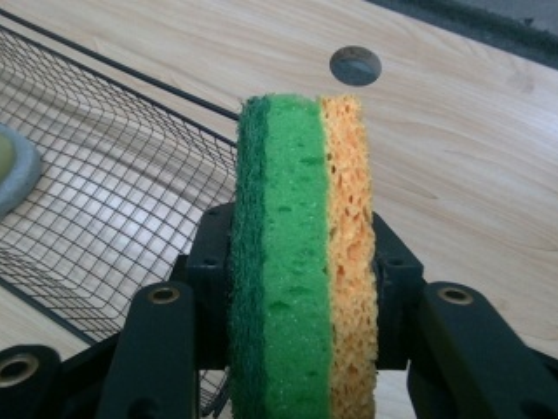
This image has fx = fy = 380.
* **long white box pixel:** not in frame
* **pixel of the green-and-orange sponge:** column 302, row 254
